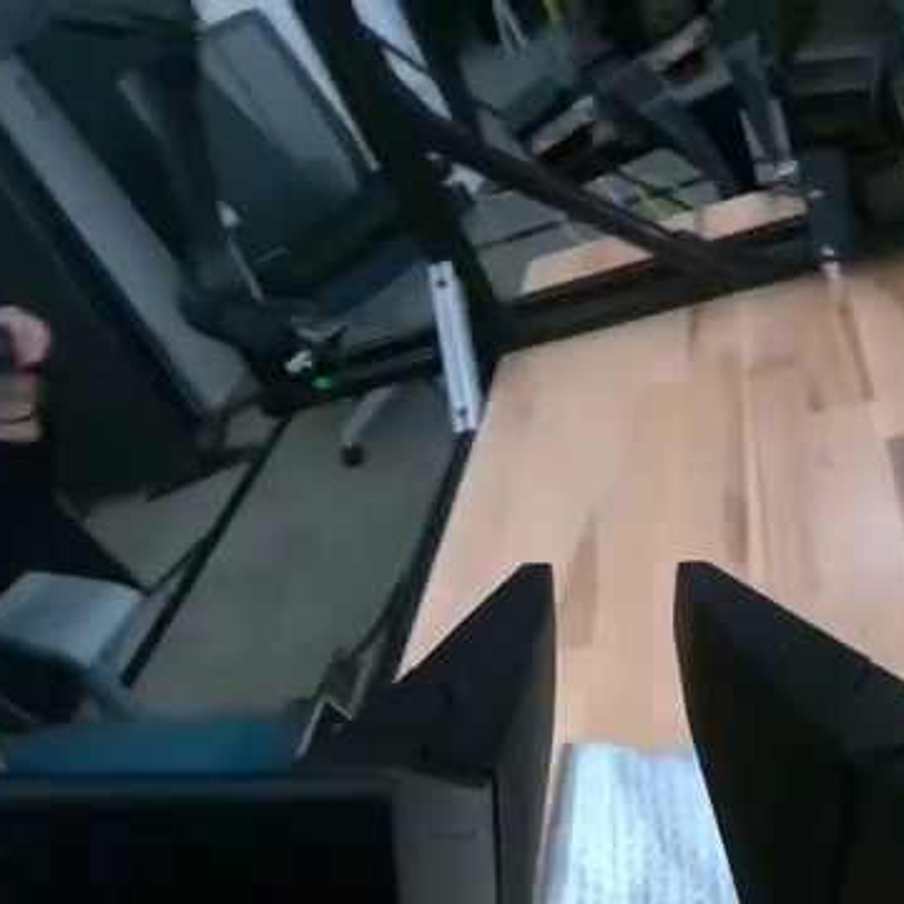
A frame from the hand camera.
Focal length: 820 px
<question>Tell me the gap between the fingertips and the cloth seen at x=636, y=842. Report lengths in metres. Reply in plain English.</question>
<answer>Distance from the claw tips to the cloth seen at x=636, y=842 is estimated at 0.295 metres.</answer>
